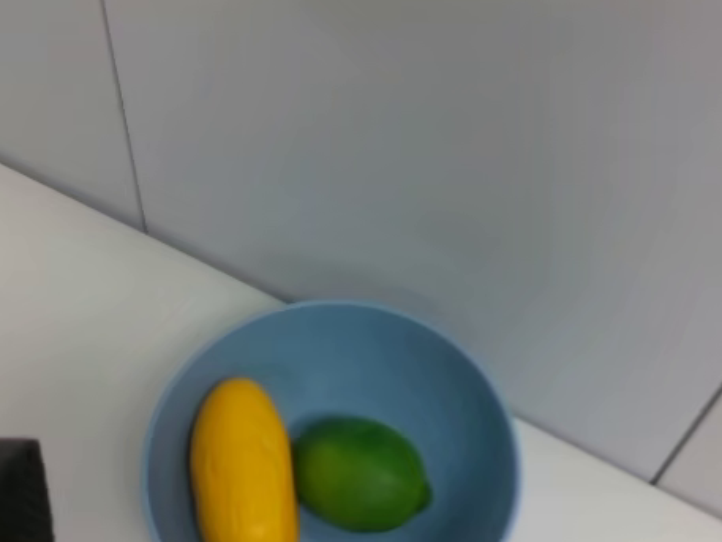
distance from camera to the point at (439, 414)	0.55 metres
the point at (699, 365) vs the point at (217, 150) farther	The point at (217, 150)
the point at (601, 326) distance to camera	0.49 metres
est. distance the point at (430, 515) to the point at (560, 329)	0.13 metres
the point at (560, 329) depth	0.51 metres
